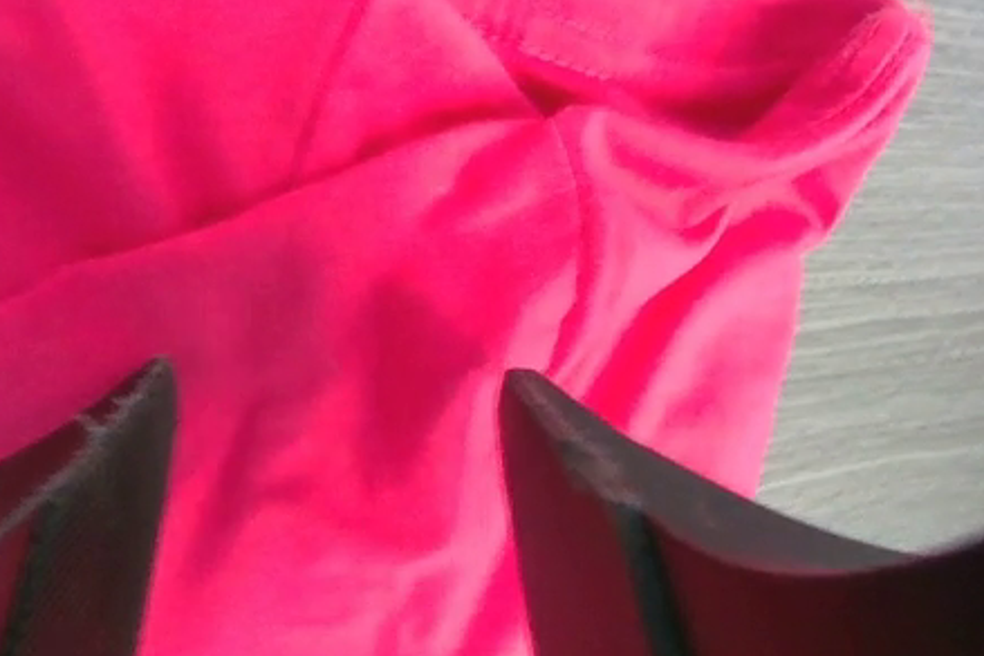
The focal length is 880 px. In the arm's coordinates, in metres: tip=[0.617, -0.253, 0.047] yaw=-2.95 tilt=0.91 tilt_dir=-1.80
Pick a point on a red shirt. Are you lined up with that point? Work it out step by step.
Red shirt: pixel (274, 113)
Spot straight below the gripper: (309, 363)
Offset right in the picture ≈ -0.008 m
Offset up in the picture ≈ 0.044 m
Picture right, in the arm's axes = (cos(yaw), sin(yaw)) = (cos(-2.95), sin(-2.95)) = (-0.982, -0.190)
Picture up, in the arm's axes = (-sin(yaw), cos(yaw)) = (0.190, -0.982)
Move = offset right · picture right + offset up · picture up = -0.008 · (-0.982, -0.190) + 0.044 · (0.190, -0.982) = (0.016, -0.042) m
New position = tip + move = (0.617, -0.253) + (0.016, -0.042) = (0.633, -0.295) m
Length of the move = √(0.016² + (-0.042)²) = 0.045 m
Lined up (within 0.02 m)? 0.045 ≥ 0.02, so no
